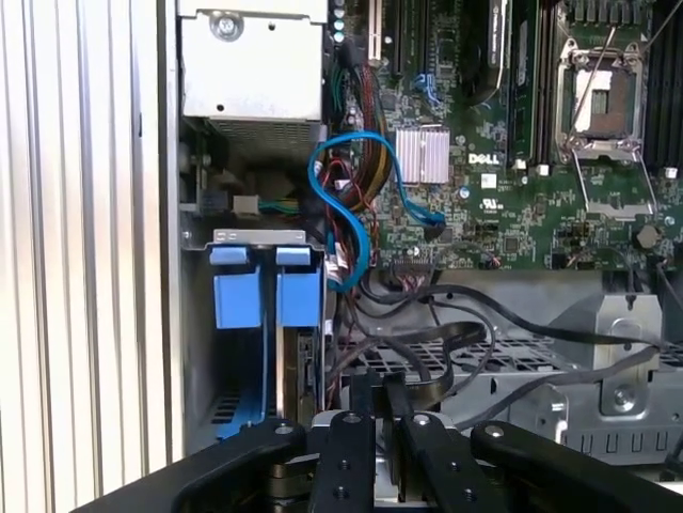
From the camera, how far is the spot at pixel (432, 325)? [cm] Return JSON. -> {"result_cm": 37.0}
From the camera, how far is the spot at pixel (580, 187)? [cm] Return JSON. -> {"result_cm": 36.2}
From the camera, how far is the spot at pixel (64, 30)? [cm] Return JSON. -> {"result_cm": 32.8}
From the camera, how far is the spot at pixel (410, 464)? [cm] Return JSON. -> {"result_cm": 9.9}
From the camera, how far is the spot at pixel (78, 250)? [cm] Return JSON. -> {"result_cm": 34.0}
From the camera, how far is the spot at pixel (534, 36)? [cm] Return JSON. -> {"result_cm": 32.8}
